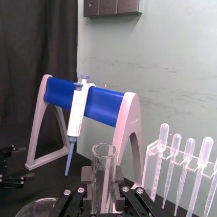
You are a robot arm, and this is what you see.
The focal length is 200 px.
> distance camera the spot at pixel 187,23
(Unit: inches)
26.6 in
> Work out which of the spot at pixel 55,114 and the spot at pixel 169,140 is closer to the camera.
the spot at pixel 55,114
> how far is the spot at pixel 19,184 from the spot at pixel 77,61 in real life
(Unit: inches)
27.8 in
> The spot at pixel 77,61 and the spot at pixel 36,2: which one is nearer to the camera?
the spot at pixel 36,2
